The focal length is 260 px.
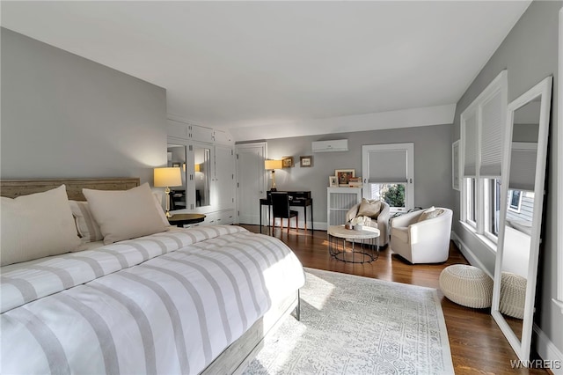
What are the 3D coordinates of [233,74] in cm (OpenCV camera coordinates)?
(-58, -137, 310)

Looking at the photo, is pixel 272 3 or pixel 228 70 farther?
pixel 228 70

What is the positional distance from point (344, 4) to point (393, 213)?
4309mm

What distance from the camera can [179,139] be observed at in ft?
16.8

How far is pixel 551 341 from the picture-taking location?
156cm

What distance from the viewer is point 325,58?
271 cm

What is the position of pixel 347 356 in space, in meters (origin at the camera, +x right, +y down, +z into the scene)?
(0.44, 1.14, 1.73)

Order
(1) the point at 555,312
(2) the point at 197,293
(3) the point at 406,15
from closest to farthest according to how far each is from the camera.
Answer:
(2) the point at 197,293, (1) the point at 555,312, (3) the point at 406,15

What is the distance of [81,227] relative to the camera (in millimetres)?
2062

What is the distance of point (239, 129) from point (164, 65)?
3.54 metres

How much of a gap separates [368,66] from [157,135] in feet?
9.08

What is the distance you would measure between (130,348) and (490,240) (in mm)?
3438

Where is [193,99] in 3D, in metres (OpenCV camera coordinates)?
(-1.37, -1.38, 4.00)

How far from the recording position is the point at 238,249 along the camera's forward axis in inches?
65.8

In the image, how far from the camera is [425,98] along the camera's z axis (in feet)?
13.6

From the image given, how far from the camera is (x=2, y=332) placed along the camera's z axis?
30.2 inches

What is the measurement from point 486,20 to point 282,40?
1.69m

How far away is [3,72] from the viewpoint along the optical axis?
2102 millimetres

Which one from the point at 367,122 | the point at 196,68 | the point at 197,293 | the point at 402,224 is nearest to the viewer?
the point at 197,293

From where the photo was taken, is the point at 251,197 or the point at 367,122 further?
the point at 251,197

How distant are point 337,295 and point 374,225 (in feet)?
6.42

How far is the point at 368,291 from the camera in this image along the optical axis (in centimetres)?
269

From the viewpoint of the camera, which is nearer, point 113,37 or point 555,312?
point 555,312
